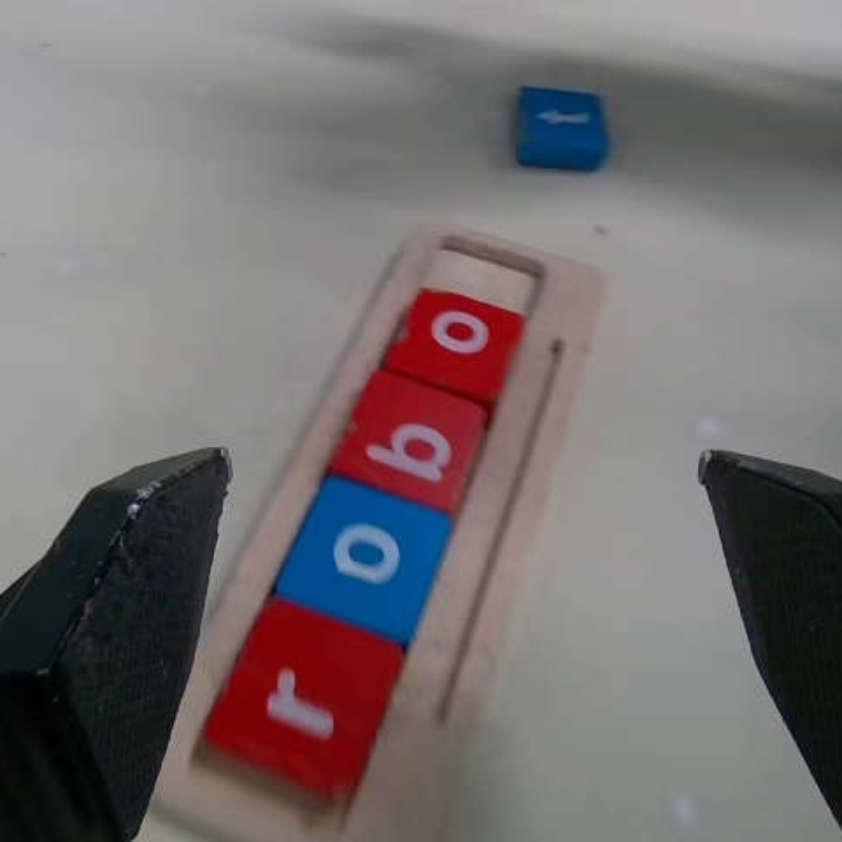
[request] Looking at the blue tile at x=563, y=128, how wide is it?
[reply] 3.2 cm
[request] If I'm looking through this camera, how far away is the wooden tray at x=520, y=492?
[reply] 16.8 cm
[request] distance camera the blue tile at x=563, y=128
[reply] 23.1 cm
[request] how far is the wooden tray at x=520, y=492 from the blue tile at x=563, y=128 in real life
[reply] 13.4 cm
